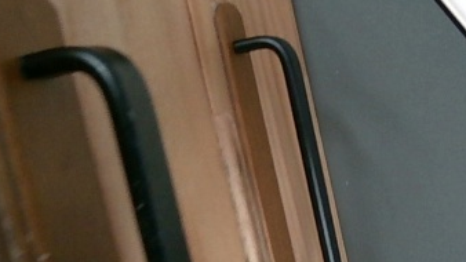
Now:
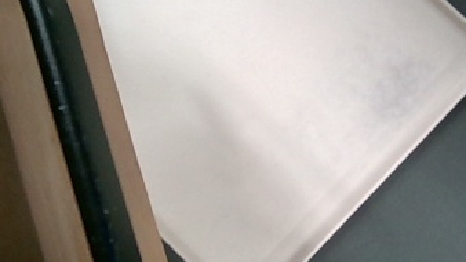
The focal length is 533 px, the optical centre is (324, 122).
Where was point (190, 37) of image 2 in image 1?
out of view
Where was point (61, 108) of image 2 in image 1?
moved
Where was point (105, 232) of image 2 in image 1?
moved
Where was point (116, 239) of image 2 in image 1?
moved
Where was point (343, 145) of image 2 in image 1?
out of view
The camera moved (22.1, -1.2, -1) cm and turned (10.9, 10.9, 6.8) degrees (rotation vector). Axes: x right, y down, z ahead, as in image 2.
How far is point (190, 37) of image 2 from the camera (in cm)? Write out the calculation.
In image 1: out of view, so can't triangulate
Estimated depth: about 40.5 cm
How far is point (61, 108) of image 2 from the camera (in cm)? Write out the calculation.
In image 1: it moved, so can't triangulate
Estimated depth: about 12.9 cm
